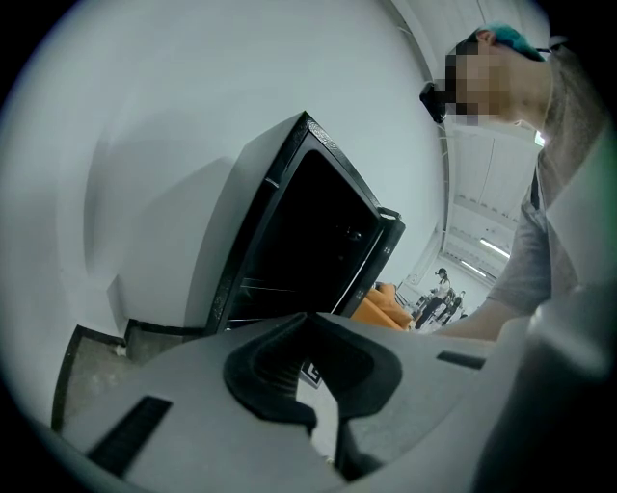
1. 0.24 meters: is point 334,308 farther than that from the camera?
yes
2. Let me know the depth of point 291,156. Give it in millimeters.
Looks like 178 millimeters.
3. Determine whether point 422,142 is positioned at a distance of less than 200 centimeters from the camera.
yes
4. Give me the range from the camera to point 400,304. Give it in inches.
It's about 83.7 inches away.
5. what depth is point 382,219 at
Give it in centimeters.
Somewhere near 39.9 centimeters.
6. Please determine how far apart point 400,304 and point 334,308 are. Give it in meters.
Around 2.382 meters.
